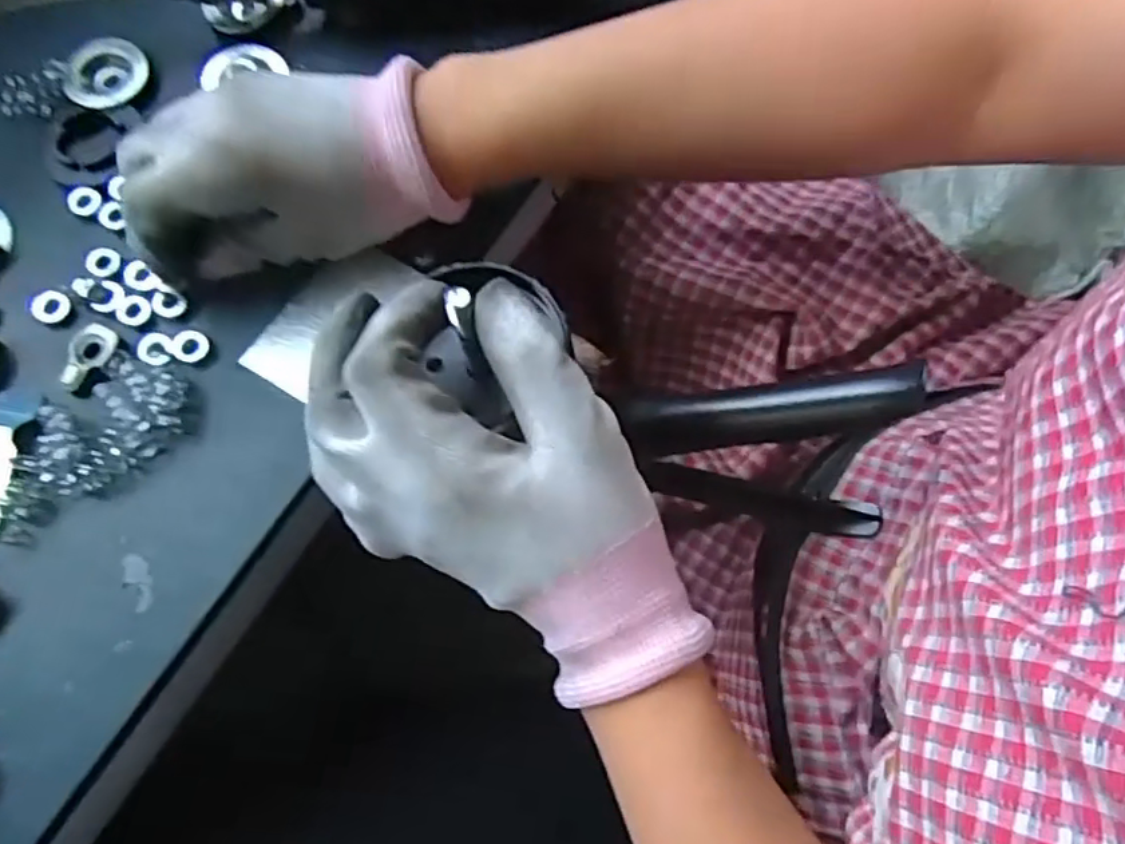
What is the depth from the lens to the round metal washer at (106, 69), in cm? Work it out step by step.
Edges: (64, 74), (151, 74)
Actual span across the view ≈ 4.1 cm
Span in the image = 151 − 64 = 87 px
Focal length ≈ 760 px
Depth = focal length × actual span / span in the image = 760 × 4.1 / 87 = 35.8 cm
